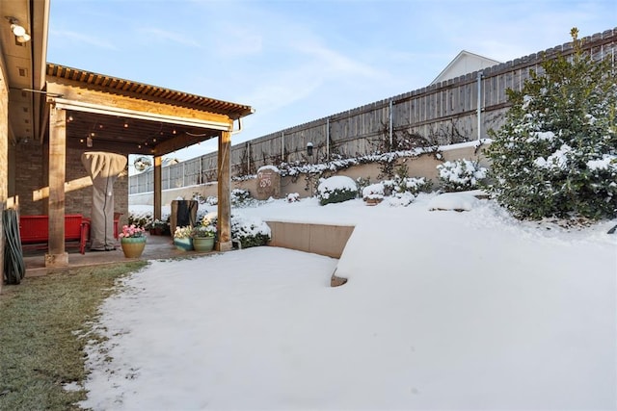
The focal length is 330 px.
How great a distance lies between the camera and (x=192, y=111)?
6711 millimetres

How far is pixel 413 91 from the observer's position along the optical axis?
303 inches

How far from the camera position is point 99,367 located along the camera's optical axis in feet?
7.79

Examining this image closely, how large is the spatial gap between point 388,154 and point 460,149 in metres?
1.65

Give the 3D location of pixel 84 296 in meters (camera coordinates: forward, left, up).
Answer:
(4.01, 2.69, -1.10)

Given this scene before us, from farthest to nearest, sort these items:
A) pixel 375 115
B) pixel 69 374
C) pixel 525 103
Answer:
pixel 375 115 > pixel 525 103 > pixel 69 374

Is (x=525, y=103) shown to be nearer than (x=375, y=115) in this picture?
Yes

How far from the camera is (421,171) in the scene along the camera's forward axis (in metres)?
7.12

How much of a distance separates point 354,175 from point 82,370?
709cm

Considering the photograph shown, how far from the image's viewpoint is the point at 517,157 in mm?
4117

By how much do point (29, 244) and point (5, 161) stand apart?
2.31 m

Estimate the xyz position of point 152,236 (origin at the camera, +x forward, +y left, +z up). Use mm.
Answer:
(10336, 4815, -954)

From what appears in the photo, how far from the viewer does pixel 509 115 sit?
4.35m

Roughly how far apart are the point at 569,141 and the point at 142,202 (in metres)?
20.8

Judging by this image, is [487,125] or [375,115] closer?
[487,125]

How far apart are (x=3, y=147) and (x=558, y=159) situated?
6.78m

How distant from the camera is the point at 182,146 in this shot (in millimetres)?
9086

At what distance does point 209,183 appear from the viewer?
14.2 meters

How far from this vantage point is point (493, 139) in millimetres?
4441

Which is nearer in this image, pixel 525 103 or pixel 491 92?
pixel 525 103

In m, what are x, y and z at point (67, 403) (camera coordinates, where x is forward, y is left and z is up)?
(1.93, 1.39, -1.15)

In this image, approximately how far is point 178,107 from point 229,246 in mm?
3045

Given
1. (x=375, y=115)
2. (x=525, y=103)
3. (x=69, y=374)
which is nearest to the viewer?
(x=69, y=374)
